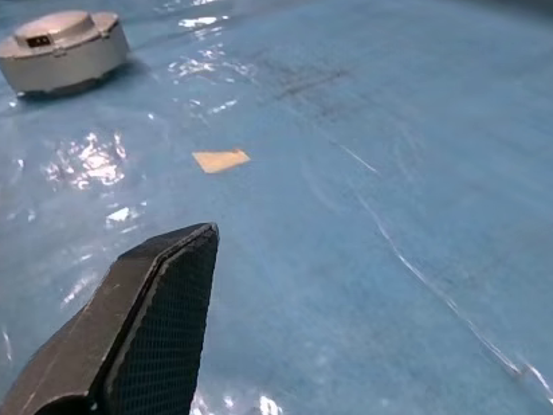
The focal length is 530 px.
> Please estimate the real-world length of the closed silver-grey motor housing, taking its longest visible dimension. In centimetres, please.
9.0 cm end to end.
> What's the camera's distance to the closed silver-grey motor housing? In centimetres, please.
Approximately 37.1 cm.
